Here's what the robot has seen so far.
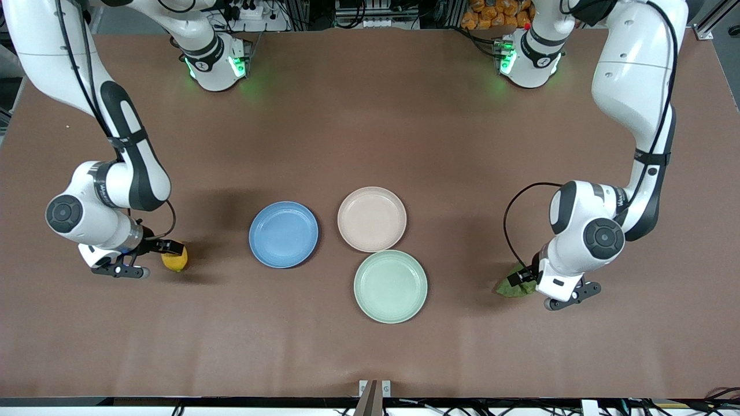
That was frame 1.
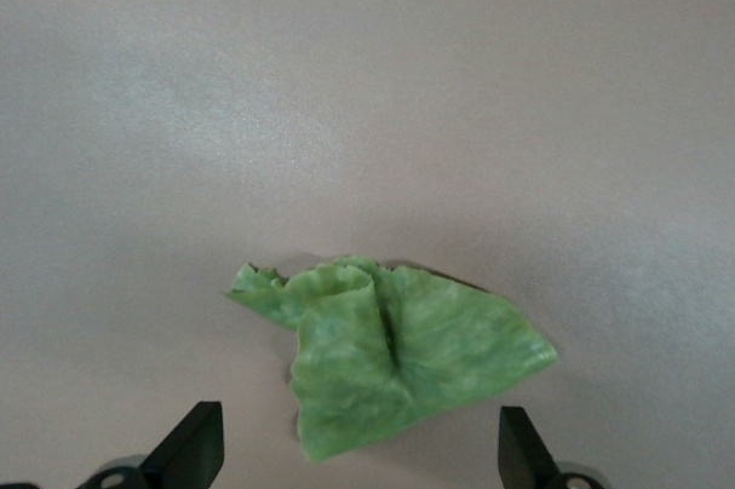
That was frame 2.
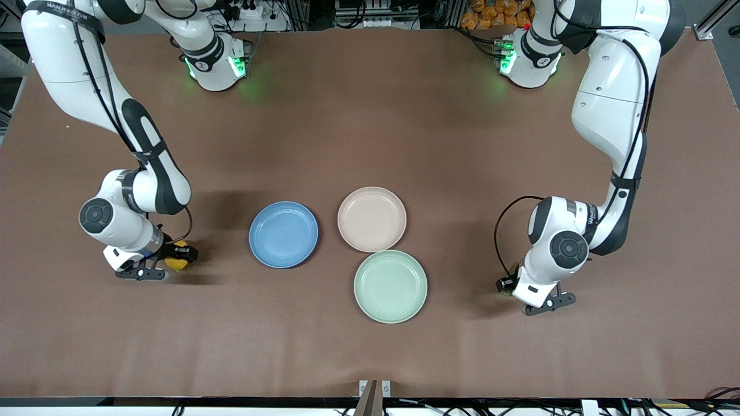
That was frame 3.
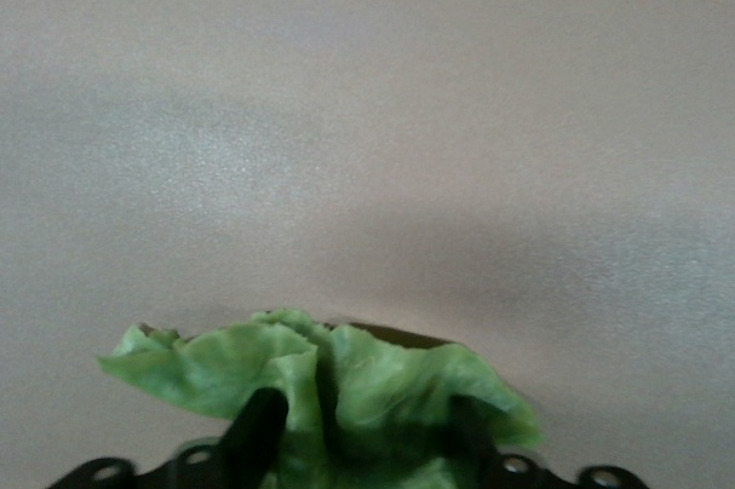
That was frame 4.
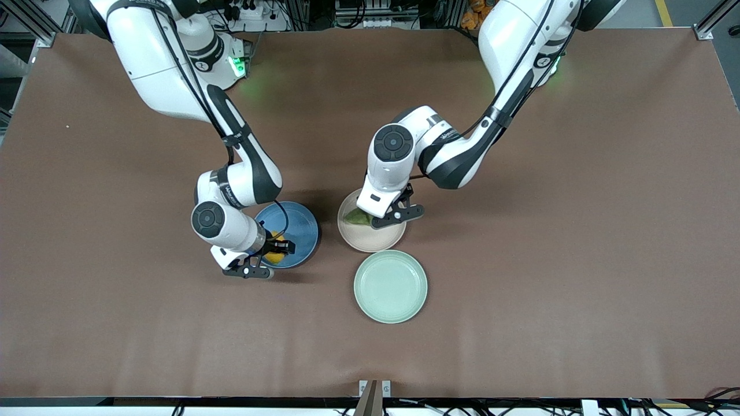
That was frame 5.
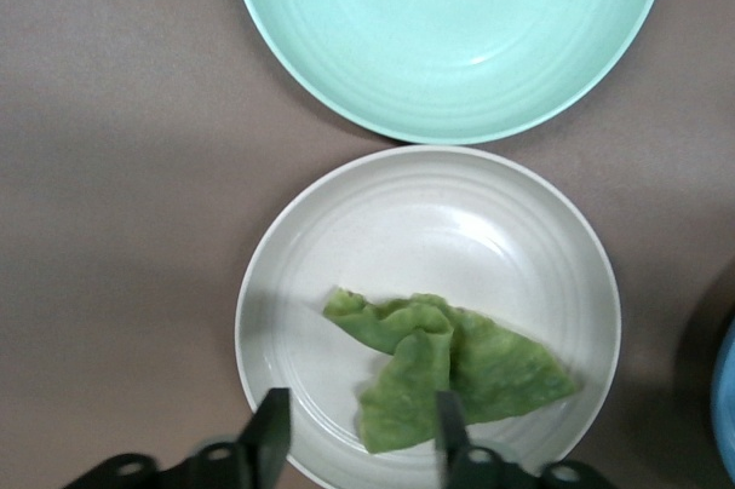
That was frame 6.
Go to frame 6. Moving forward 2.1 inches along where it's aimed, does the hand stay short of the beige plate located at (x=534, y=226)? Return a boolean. True
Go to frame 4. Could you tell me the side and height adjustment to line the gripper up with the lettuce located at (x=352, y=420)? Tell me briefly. Approximately 0.0 inches left and 0.7 inches up.
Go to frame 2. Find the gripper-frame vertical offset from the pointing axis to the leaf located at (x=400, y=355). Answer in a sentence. That's 0.5 inches up, gripper frame.
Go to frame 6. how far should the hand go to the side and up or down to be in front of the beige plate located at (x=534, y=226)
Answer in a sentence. 3.3 inches right and 2.7 inches up should do it.
